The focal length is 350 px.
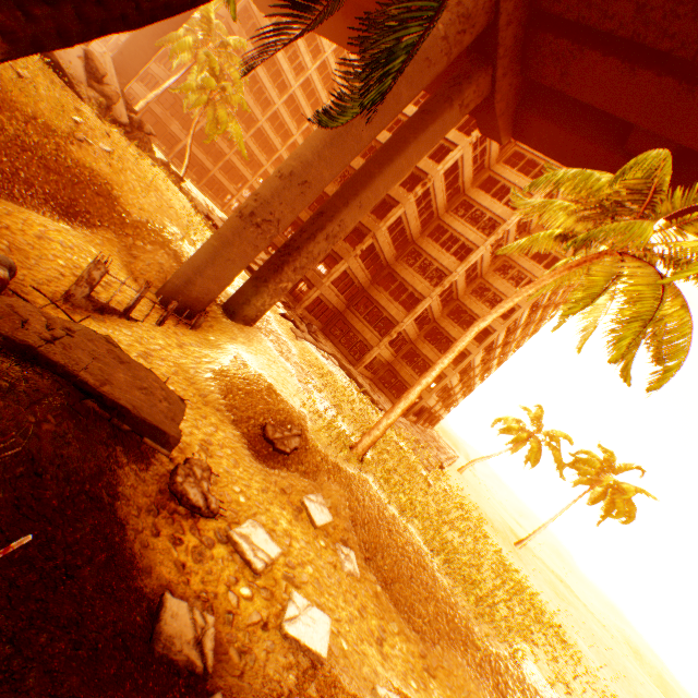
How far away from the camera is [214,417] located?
9.61 m

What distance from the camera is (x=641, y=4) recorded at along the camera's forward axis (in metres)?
10.6

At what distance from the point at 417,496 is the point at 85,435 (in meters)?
12.9

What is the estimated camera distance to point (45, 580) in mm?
3574

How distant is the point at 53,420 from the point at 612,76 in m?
19.1

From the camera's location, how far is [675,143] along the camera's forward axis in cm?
1274

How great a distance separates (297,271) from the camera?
15.7 meters

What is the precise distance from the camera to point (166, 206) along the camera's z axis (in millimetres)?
16797

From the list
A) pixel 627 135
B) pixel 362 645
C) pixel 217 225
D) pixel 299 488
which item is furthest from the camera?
pixel 217 225

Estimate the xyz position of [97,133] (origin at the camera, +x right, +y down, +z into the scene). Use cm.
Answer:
(-1045, -895, 1451)

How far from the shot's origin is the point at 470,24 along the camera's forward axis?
1244cm

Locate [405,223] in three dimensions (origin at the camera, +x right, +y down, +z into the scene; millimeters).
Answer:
(4552, -10208, 28281)

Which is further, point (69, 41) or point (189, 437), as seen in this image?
point (189, 437)

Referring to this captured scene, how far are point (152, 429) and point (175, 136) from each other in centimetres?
4685

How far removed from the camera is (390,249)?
97.3ft

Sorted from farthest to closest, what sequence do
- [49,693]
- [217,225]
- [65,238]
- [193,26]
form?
1. [193,26]
2. [217,225]
3. [65,238]
4. [49,693]

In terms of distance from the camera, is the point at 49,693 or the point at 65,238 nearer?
the point at 49,693

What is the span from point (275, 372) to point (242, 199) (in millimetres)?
46152

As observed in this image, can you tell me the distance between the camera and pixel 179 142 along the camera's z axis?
4147 centimetres

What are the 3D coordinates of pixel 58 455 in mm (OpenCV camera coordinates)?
(-3562, 1303, 4277)

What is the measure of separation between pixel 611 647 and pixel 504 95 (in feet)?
150

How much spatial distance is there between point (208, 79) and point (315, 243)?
17.3 metres

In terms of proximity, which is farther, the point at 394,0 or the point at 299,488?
the point at 299,488
